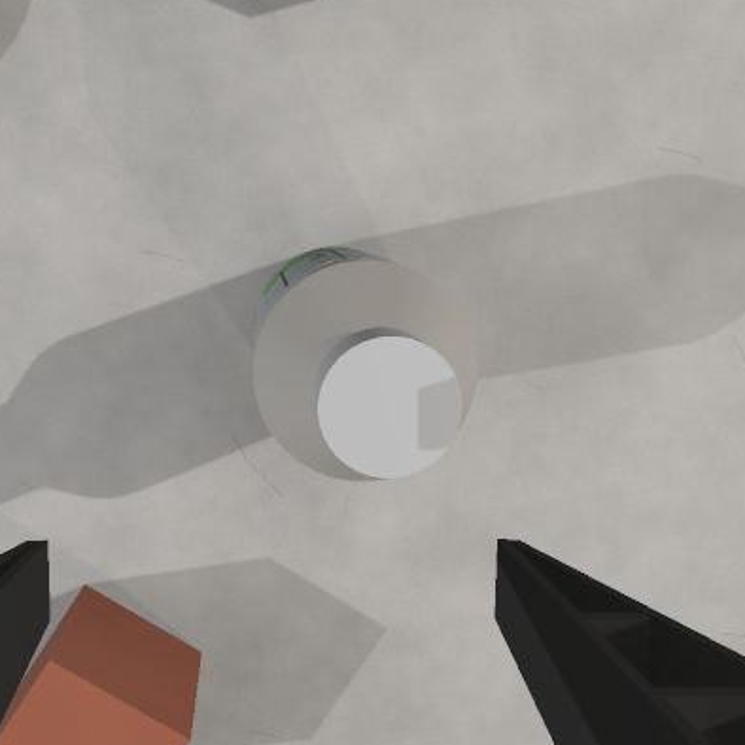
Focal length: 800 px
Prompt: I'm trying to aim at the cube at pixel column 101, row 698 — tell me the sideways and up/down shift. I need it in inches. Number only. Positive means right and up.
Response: [-2.1, -3.6]

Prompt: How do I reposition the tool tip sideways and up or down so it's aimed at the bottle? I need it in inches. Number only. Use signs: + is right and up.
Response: [0.7, 1.0]

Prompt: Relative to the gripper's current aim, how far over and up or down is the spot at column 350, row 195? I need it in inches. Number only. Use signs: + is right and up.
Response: [1.1, 2.5]

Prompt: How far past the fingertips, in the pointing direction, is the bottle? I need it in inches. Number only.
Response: 1.8

